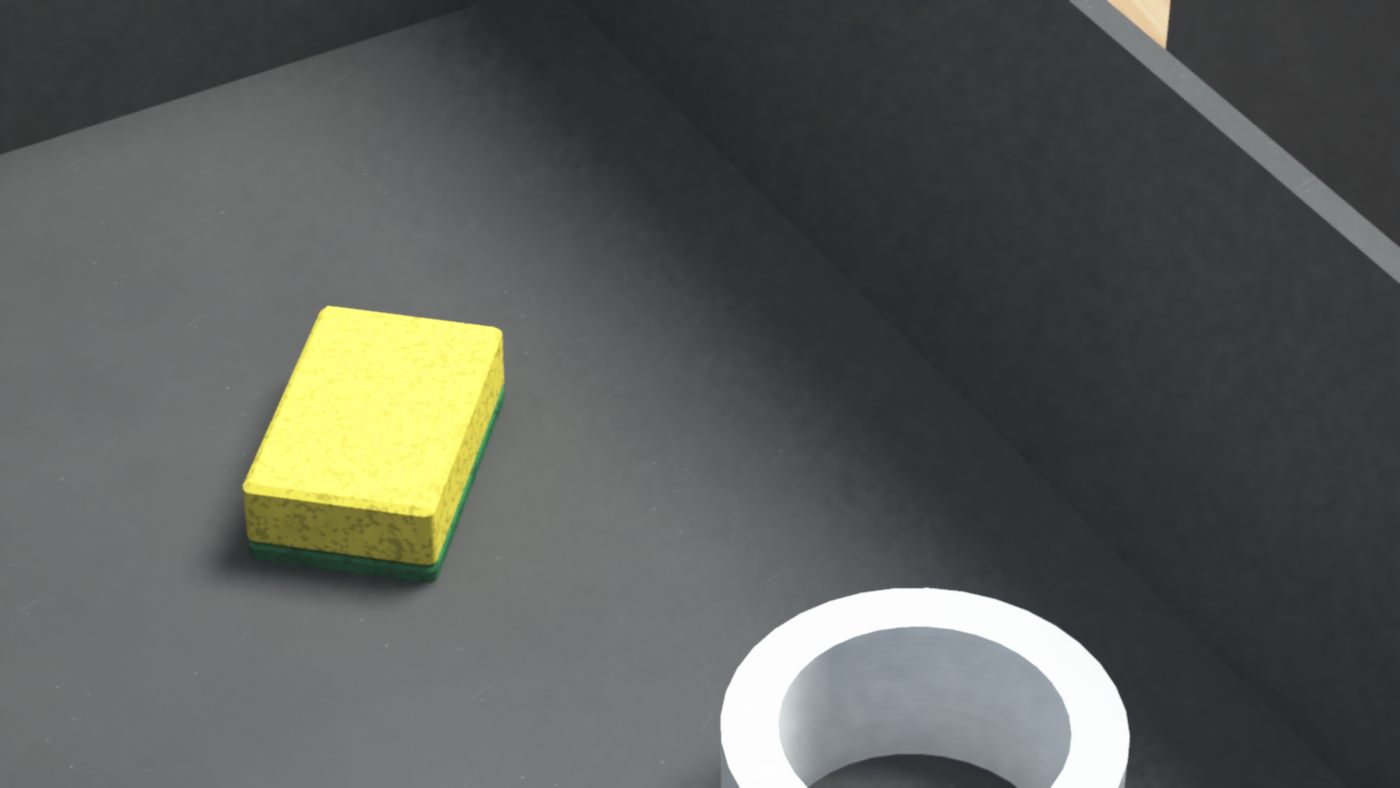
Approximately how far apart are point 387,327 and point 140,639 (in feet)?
0.417

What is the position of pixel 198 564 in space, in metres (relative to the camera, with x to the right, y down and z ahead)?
(-0.145, 0.049, 1.097)

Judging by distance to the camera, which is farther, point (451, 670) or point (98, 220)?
point (98, 220)

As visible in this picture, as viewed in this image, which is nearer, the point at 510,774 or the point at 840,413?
the point at 510,774

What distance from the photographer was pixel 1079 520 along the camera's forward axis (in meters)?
1.113

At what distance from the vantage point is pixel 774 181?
122.4 centimetres

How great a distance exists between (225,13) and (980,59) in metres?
0.305

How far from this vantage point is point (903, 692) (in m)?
1.024

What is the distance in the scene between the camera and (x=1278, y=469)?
1008 millimetres

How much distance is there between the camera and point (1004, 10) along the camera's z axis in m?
1.057

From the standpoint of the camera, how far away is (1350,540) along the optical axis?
3.241ft

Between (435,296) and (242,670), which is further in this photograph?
(435,296)

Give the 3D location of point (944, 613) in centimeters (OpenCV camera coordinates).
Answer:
(6.5, 5.9, 101.2)

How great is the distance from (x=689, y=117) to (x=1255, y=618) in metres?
0.312

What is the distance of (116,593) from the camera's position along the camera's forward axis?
42.83 inches

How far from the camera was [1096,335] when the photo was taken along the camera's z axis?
1071 millimetres

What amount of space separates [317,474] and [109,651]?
0.253 ft
